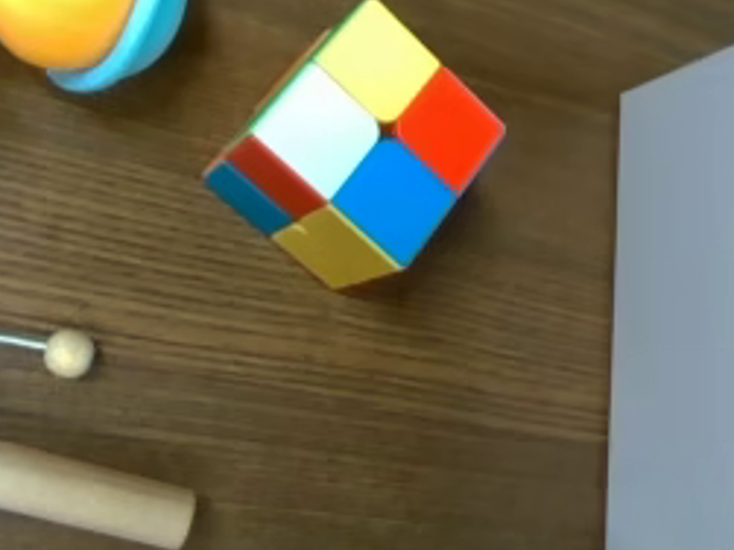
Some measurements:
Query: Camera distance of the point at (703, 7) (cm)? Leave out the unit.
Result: 34.7
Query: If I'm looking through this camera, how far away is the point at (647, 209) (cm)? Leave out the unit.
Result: 29.9
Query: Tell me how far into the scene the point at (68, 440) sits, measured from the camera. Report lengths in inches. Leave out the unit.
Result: 9.7
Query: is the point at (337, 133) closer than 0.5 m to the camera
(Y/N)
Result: Y.
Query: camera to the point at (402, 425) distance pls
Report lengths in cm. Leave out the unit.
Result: 28.0
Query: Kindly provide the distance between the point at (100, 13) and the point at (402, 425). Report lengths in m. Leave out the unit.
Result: 0.141
